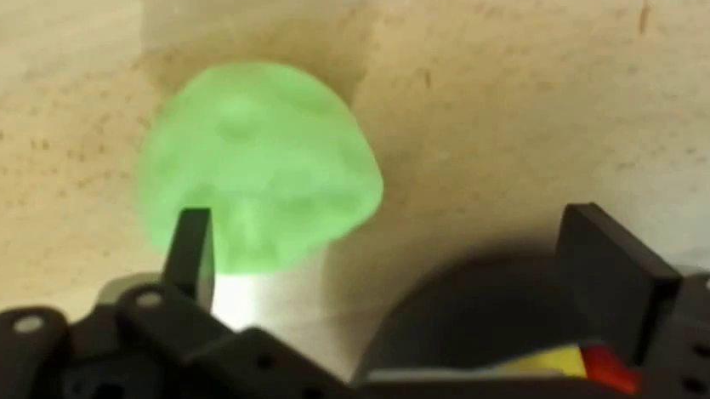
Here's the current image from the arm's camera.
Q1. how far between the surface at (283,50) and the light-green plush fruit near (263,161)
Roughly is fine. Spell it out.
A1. Five centimetres

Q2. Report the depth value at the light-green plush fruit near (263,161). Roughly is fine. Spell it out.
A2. Fifteen centimetres

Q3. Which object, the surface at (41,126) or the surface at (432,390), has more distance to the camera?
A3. The surface at (41,126)

